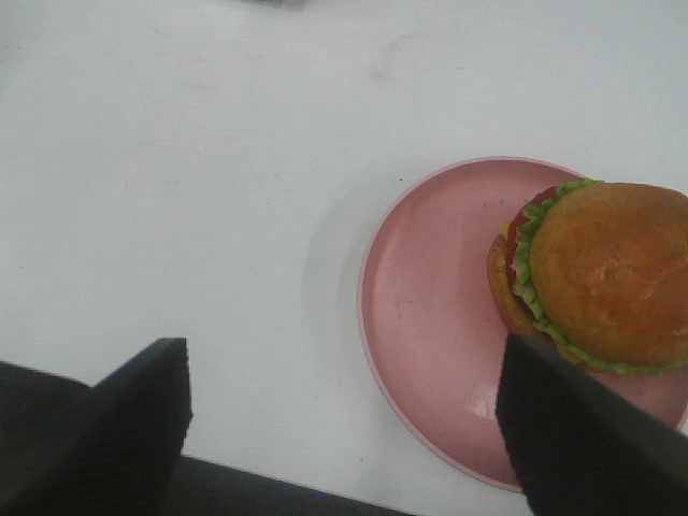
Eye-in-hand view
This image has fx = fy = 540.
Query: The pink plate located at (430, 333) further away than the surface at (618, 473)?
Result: Yes.
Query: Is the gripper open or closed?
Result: It's open.
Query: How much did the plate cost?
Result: The photo can't show that.
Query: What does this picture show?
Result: A burger with lettuce sits on a pink plate on a white table, with two dark gripper fingers at the bottom of the view.
